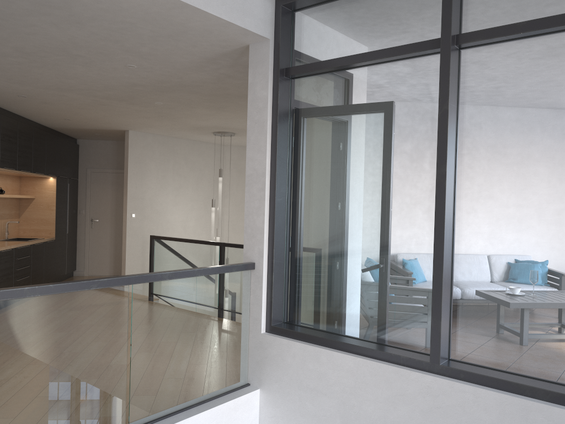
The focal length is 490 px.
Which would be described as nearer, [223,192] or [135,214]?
[135,214]

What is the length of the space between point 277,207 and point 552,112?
1.80m

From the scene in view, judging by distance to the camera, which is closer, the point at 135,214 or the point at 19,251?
the point at 19,251

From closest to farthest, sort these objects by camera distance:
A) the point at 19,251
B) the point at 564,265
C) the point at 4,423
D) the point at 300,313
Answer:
the point at 4,423
the point at 564,265
the point at 300,313
the point at 19,251

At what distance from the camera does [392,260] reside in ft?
10.0

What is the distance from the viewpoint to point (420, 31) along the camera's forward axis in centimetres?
295

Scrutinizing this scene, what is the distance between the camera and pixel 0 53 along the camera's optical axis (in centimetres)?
402

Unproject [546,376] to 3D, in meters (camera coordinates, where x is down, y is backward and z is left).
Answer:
(0.84, -2.51, -1.35)

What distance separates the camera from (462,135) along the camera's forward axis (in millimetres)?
2788

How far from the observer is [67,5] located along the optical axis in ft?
9.77

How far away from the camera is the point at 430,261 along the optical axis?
2901 mm

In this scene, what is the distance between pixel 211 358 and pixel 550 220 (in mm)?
2212

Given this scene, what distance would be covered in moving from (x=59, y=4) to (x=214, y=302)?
2.09 metres

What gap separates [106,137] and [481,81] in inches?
309

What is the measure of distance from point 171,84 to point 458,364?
370cm

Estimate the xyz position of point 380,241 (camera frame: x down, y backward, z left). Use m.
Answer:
(0.19, -3.11, -0.62)

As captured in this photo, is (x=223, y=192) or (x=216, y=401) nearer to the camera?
(x=216, y=401)

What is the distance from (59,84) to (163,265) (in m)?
3.15

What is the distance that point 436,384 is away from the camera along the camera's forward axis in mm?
2700

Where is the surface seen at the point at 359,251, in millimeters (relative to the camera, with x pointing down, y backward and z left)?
(258, -3204, -504)

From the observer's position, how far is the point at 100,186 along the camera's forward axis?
9.71 m

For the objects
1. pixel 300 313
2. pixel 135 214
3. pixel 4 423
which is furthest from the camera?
pixel 135 214

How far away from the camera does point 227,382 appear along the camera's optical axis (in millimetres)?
3404
